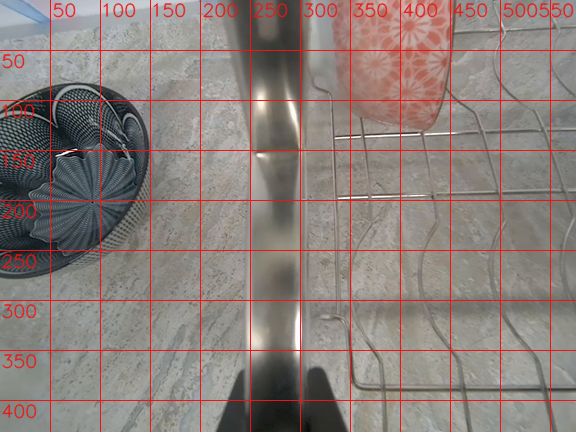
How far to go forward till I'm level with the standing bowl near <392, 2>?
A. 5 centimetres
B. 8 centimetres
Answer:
B
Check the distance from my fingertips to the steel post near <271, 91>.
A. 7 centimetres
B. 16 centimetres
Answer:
A
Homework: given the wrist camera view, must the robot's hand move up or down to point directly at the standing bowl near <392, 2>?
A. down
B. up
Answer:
B
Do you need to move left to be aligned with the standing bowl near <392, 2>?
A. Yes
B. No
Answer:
B
